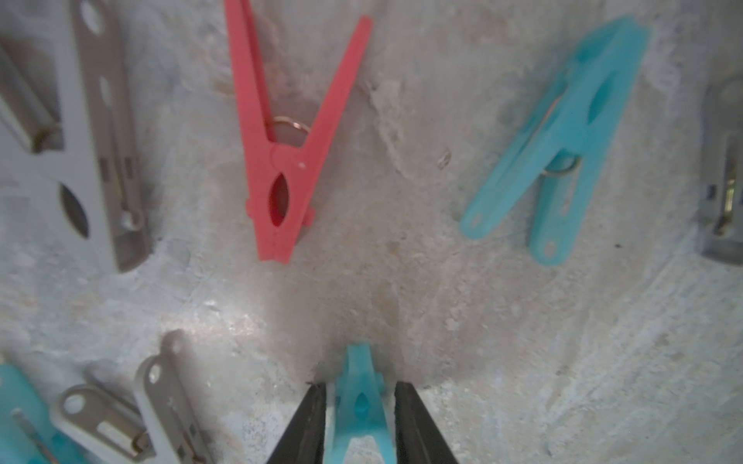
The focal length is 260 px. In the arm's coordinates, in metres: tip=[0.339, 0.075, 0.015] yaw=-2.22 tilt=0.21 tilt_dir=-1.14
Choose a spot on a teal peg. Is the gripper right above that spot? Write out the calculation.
Teal peg: pixel (362, 405)
Where the gripper would land: (361, 394)
Error right in the image ~ -0.001 m
Error up in the image ~ 0.005 m (measured parallel to the ground, though from here the point appears below the landing spot)
Image right, in the arm's axes = (cos(yaw), sin(yaw)) = (cos(-2.22), sin(-2.22)) = (-0.605, -0.797)
Image up, in the arm's axes = (-sin(yaw), cos(yaw)) = (0.797, -0.605)
Move = error right * image right + error up * image up = -0.001 * (-0.605, -0.797) + 0.005 * (0.797, -0.605) = (0.005, -0.002) m
Goal = tip + move = (0.339, 0.075) + (0.005, -0.002) = (0.344, 0.073) m
Distance to move = sqrt(0.005**2 + (-0.002)**2) = 0.005 m
Lined up (within 0.02 m)? 0.005 < 0.02, so yes
